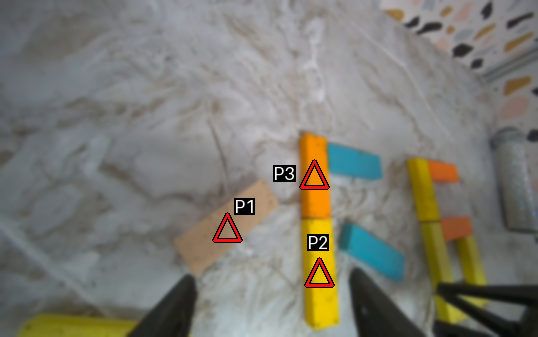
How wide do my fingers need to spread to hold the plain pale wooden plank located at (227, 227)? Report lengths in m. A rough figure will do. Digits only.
0.03
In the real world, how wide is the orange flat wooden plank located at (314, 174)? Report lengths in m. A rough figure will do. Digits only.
0.03
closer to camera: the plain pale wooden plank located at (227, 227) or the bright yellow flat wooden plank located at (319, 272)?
plain pale wooden plank
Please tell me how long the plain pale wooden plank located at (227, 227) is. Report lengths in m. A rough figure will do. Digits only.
0.09
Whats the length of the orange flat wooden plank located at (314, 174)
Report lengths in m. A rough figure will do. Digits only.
0.09
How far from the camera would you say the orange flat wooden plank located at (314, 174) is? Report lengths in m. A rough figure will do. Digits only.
0.20
